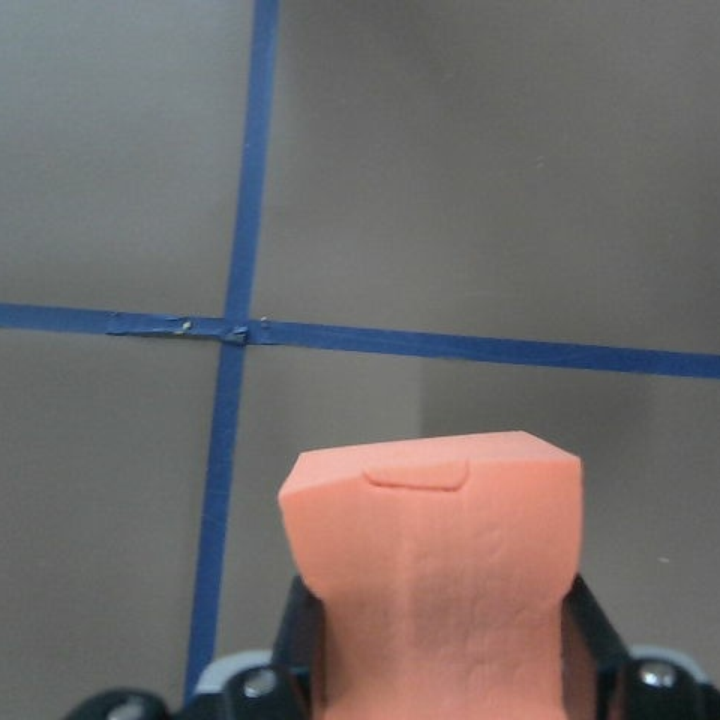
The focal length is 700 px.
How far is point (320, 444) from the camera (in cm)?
27.4
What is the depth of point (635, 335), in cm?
28.1
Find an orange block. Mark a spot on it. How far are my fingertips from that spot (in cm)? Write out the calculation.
Where the fingertips would meet: pixel (435, 613), depth ≈ 16.0 cm
Orange block: pixel (435, 546), depth ≈ 13.5 cm
Forward = object depth - fingertip depth = 13.5 - 16.0 = -2.5 cm
Right of the fingertips ≈ -0.2 cm
Down from the fingertips ≈ -2.2 cm
Total distance = √(forward² + right² + down²) = √((-2.5)² + (-0.2)² + (-2.2)²) = 3.3 cm
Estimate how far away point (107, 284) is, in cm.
28.2
